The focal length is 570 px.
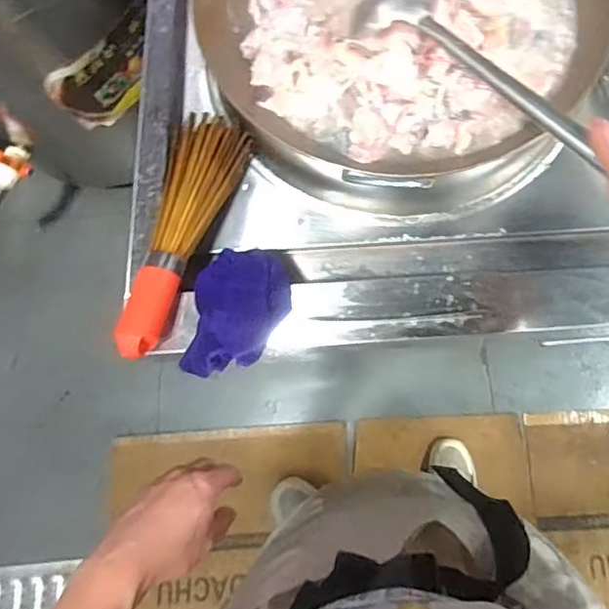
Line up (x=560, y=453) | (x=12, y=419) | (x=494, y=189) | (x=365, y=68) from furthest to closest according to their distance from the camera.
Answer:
(x=12, y=419), (x=560, y=453), (x=494, y=189), (x=365, y=68)

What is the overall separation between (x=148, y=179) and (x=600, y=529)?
4.292 ft

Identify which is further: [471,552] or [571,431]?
[571,431]

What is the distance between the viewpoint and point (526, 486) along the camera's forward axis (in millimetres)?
1415

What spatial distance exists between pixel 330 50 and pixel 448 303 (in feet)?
1.080

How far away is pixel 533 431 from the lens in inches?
55.90

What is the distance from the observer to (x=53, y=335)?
164.3cm

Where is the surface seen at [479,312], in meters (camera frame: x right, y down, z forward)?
(0.207, 0.005, 0.660)

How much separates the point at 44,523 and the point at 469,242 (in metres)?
1.307

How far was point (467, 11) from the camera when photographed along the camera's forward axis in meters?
0.638

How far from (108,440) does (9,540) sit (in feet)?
1.003

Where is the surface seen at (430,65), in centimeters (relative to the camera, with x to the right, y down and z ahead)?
(14.9, -28.0, 61.9)

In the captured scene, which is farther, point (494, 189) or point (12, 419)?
point (12, 419)

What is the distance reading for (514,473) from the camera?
1429mm

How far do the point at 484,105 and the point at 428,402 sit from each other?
101.5cm

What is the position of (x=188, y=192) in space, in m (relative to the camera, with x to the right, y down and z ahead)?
(-0.136, -0.141, 0.703)

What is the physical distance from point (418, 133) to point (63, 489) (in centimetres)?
133.9

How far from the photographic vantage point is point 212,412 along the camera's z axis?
1494 mm

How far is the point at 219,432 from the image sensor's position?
4.918 feet

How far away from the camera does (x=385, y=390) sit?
152.4 cm

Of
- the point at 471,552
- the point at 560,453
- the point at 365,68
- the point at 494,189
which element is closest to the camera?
the point at 471,552

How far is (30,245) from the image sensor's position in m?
1.646

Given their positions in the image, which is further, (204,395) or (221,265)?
(204,395)
